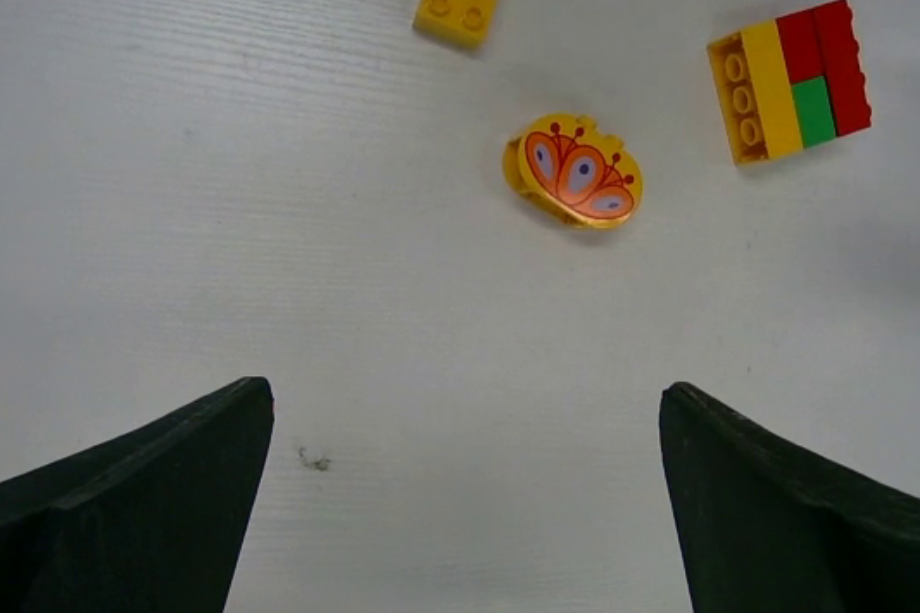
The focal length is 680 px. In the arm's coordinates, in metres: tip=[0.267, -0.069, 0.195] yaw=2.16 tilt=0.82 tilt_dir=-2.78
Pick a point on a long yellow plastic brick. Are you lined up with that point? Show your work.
Long yellow plastic brick: pixel (758, 38)
Spot straight below the gripper: (383, 318)
Offset right in the image ~ 0.170 m
Offset up in the image ~ 0.133 m
Image right, in the arm's axes = (cos(yaw), sin(yaw)) = (cos(2.16), sin(2.16)) = (-0.556, 0.831)
Image up, in the arm's axes = (-sin(yaw), cos(yaw)) = (-0.831, -0.556)
Move = offset right * image right + offset up * image up = 0.170 * (-0.556, 0.831) + 0.133 * (-0.831, -0.556) = (-0.205, 0.067) m
Goal = tip + move = (0.267, -0.069) + (-0.205, 0.067) = (0.062, -0.002) m
Distance to move = sqrt((-0.205)**2 + 0.067**2) = 0.216 m
Lined up (within 0.02 m)? 0.216 >= 0.02, so no
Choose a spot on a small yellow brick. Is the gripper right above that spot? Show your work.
Small yellow brick: pixel (460, 0)
Spot straight below the gripper: (383, 318)
Offset right in the image ~ 0.030 m
Offset up in the image ~ 0.141 m
Image right, in the arm's axes = (cos(yaw), sin(yaw)) = (cos(2.16), sin(2.16)) = (-0.556, 0.831)
Image up, in the arm's axes = (-sin(yaw), cos(yaw)) = (-0.831, -0.556)
Move = offset right * image right + offset up * image up = 0.030 * (-0.556, 0.831) + 0.141 * (-0.831, -0.556) = (-0.134, -0.053) m
Goal = tip + move = (0.267, -0.069) + (-0.134, -0.053) = (0.133, -0.122) m
Distance to move = sqrt((-0.134)**2 + (-0.053)**2) = 0.144 m
Lined up (within 0.02 m)? 0.144 >= 0.02, so no
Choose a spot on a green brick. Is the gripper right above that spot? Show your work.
Green brick: pixel (812, 95)
Spot straight below the gripper: (383, 318)
Offset right in the image ~ 0.201 m
Offset up in the image ~ 0.108 m
Image right, in the arm's axes = (cos(yaw), sin(yaw)) = (cos(2.16), sin(2.16)) = (-0.556, 0.831)
Image up, in the arm's axes = (-sin(yaw), cos(yaw)) = (-0.831, -0.556)
Move = offset right * image right + offset up * image up = 0.201 * (-0.556, 0.831) + 0.108 * (-0.831, -0.556) = (-0.202, 0.107) m
Goal = tip + move = (0.267, -0.069) + (-0.202, 0.107) = (0.065, 0.038) m
Distance to move = sqrt((-0.202)**2 + 0.107**2) = 0.229 m
Lined up (within 0.02 m)? 0.229 >= 0.02, so no
